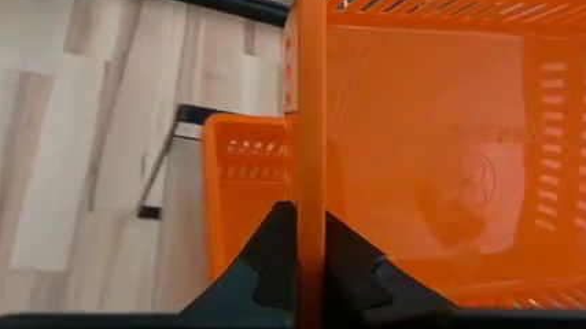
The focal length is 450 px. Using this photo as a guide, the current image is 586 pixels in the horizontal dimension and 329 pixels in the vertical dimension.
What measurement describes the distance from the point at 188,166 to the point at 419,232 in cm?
12.8

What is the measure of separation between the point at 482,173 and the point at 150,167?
0.29 metres

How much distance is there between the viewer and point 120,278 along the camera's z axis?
35.6 centimetres

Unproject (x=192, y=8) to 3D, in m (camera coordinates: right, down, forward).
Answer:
(-0.117, -0.182, 0.499)

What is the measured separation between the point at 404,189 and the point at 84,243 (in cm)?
27.5

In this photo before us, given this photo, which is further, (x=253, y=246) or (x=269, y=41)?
(x=269, y=41)

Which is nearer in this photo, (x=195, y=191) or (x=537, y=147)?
(x=537, y=147)

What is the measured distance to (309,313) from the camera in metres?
0.08

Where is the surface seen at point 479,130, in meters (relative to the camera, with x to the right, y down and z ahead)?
(0.084, -0.016, 0.207)

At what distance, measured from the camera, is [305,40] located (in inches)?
3.33

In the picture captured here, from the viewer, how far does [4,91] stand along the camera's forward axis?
0.37 m

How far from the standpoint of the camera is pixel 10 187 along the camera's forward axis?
1.130 ft

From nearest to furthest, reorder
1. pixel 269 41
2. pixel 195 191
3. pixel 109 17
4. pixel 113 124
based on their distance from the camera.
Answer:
1. pixel 195 191
2. pixel 113 124
3. pixel 109 17
4. pixel 269 41

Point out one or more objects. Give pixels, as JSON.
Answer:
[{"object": "orange baskets", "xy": [249, 187]}]

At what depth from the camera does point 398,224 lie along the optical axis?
0.650 ft

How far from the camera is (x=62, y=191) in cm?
36.1

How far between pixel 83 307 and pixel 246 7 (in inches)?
14.55

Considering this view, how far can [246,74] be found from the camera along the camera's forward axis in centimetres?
49.5
